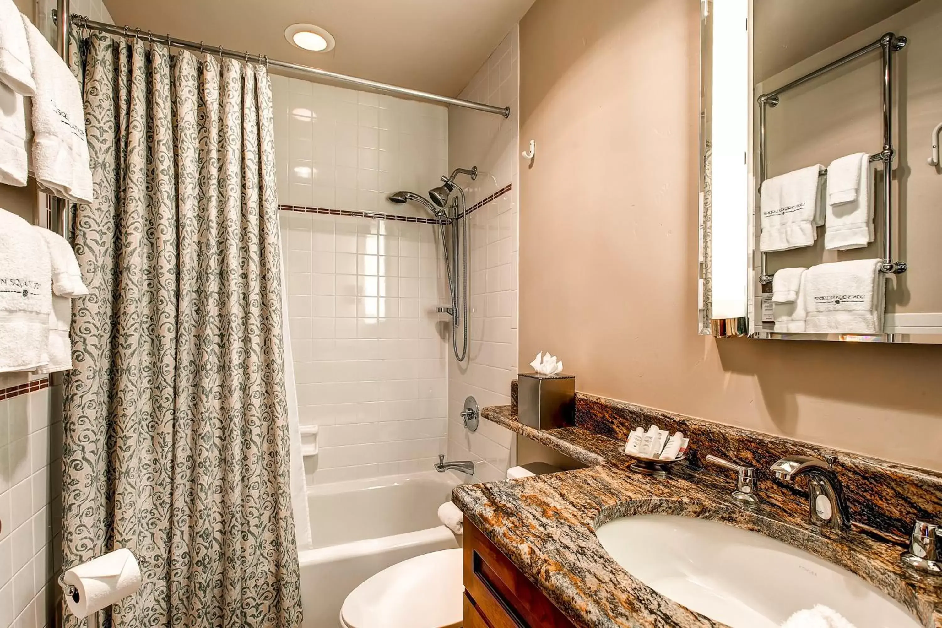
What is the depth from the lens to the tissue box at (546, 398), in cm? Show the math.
Opposite edges: (517, 401), (575, 401)
Actual span across the line of sight: about 18.4 cm
Span in the image = 575 - 517 = 58 px
Focal length: about 440 px
Distance from the camera = focal length * actual span / span in the image = 440 * 18.4 / 58 = 139.6 cm
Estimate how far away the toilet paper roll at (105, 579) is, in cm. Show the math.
Opposite edges: (65, 598), (139, 568)
Actual span across the line of sight: about 19.4 cm
Span in the image = sqrt((139 - 65)^2 + (598 - 568)^2) = 80 px
Distance from the camera = focal length * actual span / span in the image = 440 * 19.4 / 80 = 106.7 cm
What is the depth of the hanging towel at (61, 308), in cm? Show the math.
Opposite edges: (55, 232), (56, 372)
Actual span across the line of sight: about 34.0 cm
Span in the image = sqrt((56 - 55)^2 + (372 - 232)^2) = 140 px
Distance from the camera = focal length * actual span / span in the image = 440 * 34.0 / 140 = 106.9 cm
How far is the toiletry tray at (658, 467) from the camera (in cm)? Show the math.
Opposite edges: (626, 455), (684, 457)
Actual span across the line of sight: about 13.2 cm
Span in the image = sqrt((684 - 626)^2 + (457 - 455)^2) = 58 px
Distance from the camera = focal length * actual span / span in the image = 440 * 13.2 / 58 = 100.1 cm
